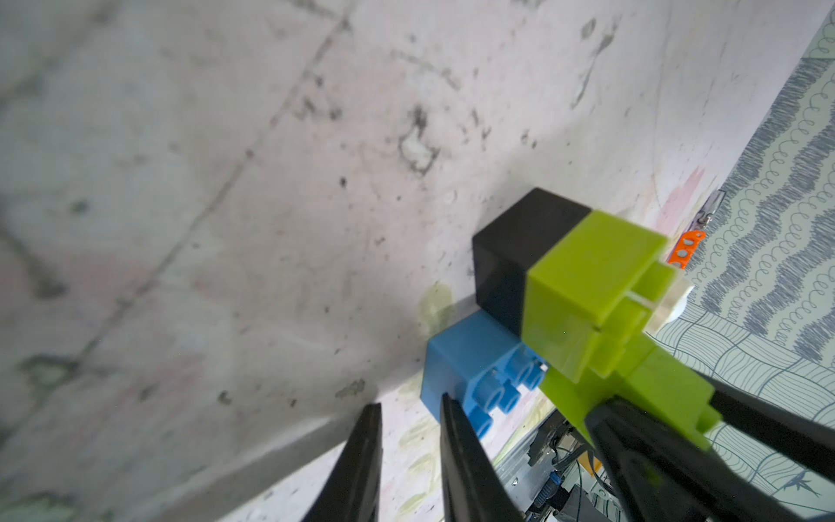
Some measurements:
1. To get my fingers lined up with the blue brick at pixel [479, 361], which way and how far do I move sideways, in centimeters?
I need to move sideways to line up with the blue brick at pixel [479, 361], and the move is 2.1 cm right.
